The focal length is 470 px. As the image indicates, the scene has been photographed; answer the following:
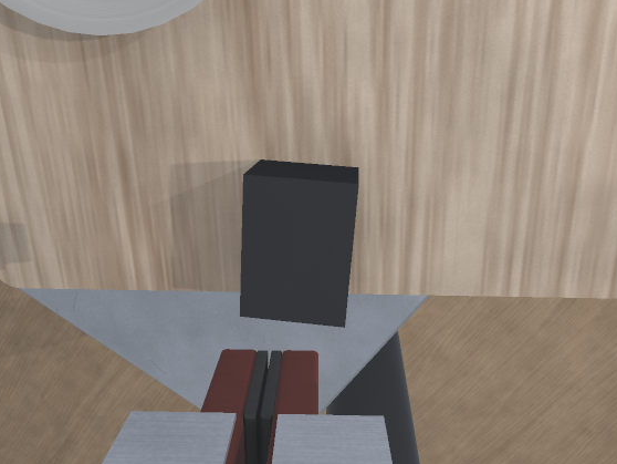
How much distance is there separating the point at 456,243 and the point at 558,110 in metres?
0.069

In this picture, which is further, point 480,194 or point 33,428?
point 33,428

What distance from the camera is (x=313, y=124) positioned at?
0.203m

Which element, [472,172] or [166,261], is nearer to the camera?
[472,172]

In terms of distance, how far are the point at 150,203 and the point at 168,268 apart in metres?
0.033

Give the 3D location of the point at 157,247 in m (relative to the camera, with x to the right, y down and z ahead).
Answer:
(-0.073, 0.007, 0.228)

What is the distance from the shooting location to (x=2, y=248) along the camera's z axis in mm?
237

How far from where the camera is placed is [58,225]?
23.0cm

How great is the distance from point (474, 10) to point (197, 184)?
0.451 feet

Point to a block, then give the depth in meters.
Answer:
(297, 241), 0.184 meters

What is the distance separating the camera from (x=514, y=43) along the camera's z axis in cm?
18.6

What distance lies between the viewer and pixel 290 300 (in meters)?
0.192

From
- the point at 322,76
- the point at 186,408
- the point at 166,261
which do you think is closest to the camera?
the point at 322,76

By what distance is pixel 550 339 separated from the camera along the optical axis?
106.3 cm

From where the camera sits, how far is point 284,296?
19.2cm

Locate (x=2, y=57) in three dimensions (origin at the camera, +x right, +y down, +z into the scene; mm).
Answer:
(-135, -77, 207)

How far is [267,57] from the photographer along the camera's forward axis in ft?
0.644

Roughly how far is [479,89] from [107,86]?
159 mm
